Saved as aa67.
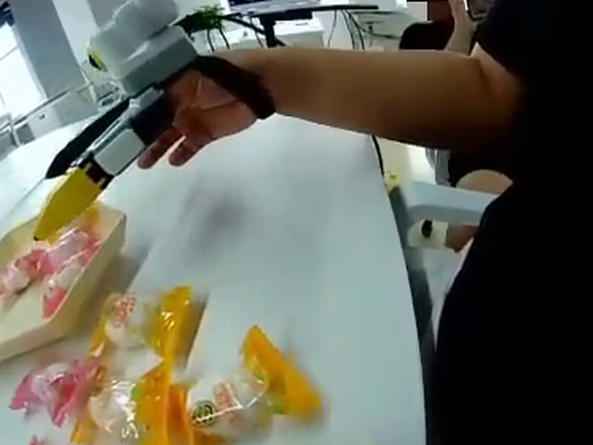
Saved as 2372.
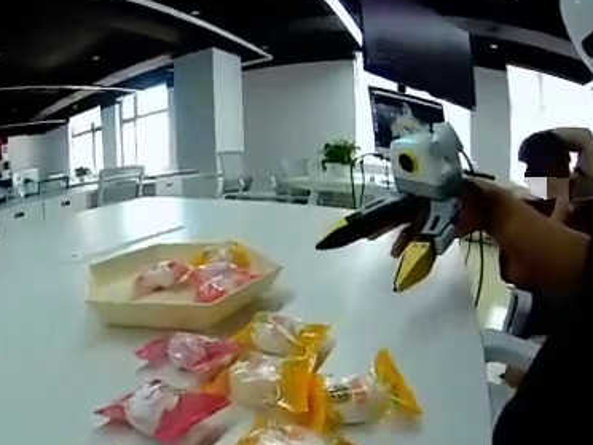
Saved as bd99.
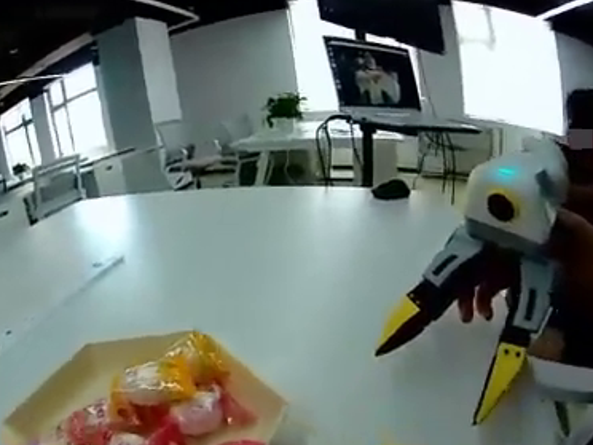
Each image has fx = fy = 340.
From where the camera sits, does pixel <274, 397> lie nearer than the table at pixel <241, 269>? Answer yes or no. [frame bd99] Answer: yes
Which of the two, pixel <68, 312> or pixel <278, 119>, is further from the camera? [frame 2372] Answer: pixel <278, 119>
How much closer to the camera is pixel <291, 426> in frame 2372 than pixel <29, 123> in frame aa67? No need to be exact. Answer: 2003 mm
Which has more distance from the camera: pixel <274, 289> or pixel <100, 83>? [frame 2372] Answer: pixel <100, 83>
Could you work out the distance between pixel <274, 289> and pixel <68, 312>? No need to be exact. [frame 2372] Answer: 226 mm
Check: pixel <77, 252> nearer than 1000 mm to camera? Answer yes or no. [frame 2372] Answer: yes
